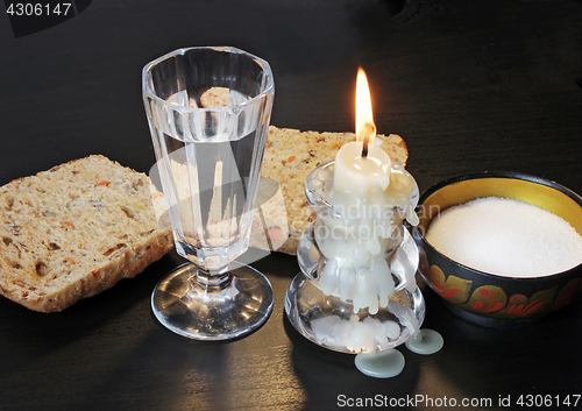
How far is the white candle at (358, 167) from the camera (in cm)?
36.0
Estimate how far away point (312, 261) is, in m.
0.379
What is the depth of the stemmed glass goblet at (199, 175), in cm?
39.7
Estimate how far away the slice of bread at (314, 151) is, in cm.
48.0
